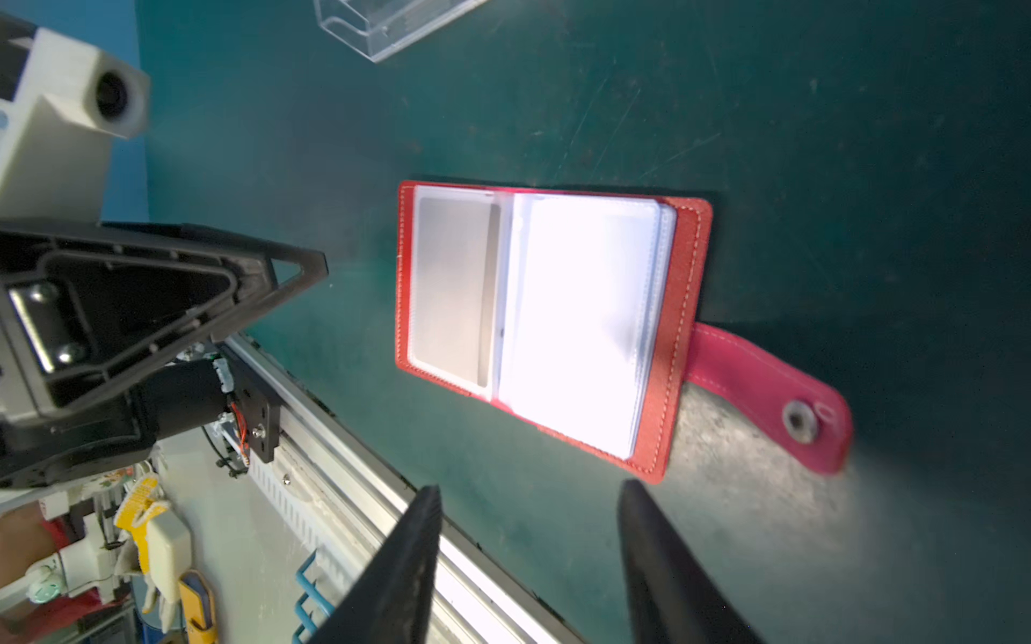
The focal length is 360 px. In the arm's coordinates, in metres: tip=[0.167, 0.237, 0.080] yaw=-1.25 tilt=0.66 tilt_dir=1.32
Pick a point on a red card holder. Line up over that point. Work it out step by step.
Red card holder: at (650, 459)
Spot straight below the gripper: (605, 422)
Error right in the picture ~ 0.018 m
Error up in the picture ~ -0.011 m
Picture right, in the arm's axes = (cos(yaw), sin(yaw)) = (cos(-1.25), sin(-1.25)) = (0.315, -0.949)
Picture up, in the arm's axes = (-sin(yaw), cos(yaw)) = (0.949, 0.315)
Move = error right * picture right + error up * picture up = 0.018 * (0.315, -0.949) + (-0.011) * (0.949, 0.315) = (-0.005, -0.021) m
Target = tip + move = (0.167, 0.237) + (-0.005, -0.021) = (0.162, 0.216) m
Length of the move = sqrt((-0.005)**2 + (-0.021)**2) = 0.022 m
Lined up to begin with (within 0.02 m)? 0.022 >= 0.02, so no
